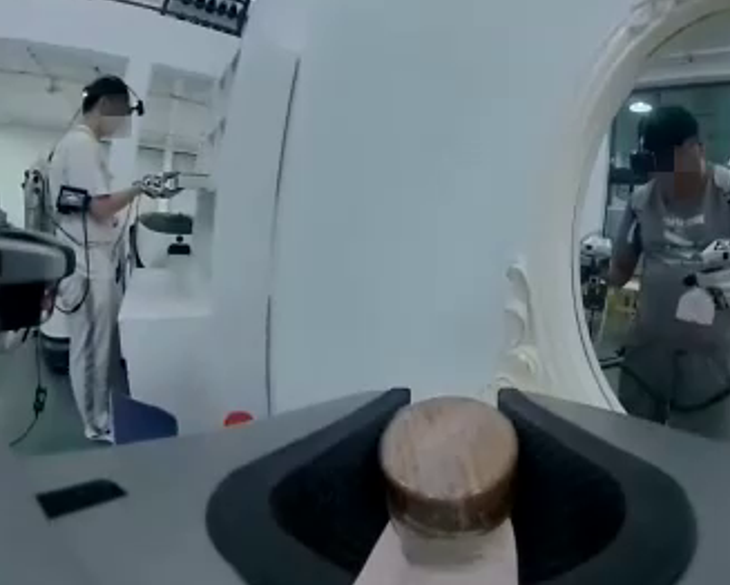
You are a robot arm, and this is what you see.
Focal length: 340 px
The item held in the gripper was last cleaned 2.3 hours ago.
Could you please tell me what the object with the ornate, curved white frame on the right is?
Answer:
A mirror
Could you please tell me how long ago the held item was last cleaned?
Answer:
The held item was last cleaned 2.3 hours ago.
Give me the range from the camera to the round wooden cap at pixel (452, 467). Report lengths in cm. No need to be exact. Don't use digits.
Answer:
Nine centimetres.
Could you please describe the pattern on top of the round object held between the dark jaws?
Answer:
It has a light brown wood grain pattern with streaks running across it.
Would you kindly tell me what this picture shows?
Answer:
A gripper holds a bottle-like object with a round wooden top in front of a white wall and an ornate mirror, with a person in white working on the left and another person visible in the mirror.
